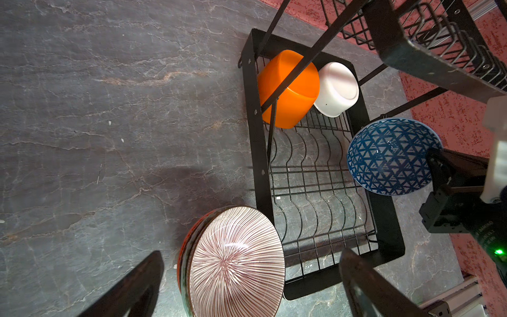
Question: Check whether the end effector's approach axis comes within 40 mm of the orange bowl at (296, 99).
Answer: no

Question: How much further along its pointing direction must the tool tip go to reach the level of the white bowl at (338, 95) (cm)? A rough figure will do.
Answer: 31 cm

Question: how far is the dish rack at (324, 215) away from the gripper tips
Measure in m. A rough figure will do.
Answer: 0.30 m

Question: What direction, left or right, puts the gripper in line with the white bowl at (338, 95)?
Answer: right

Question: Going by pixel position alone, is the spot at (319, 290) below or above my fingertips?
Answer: below

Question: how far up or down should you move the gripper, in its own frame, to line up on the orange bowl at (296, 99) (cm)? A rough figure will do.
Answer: 4 cm up

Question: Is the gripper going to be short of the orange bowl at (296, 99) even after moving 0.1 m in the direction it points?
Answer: yes

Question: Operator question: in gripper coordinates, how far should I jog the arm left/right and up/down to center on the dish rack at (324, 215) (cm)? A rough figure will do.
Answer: 15 cm right, 17 cm down

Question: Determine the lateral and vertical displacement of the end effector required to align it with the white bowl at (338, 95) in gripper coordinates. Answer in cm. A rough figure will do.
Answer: 18 cm right, 3 cm up

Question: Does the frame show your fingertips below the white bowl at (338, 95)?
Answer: yes

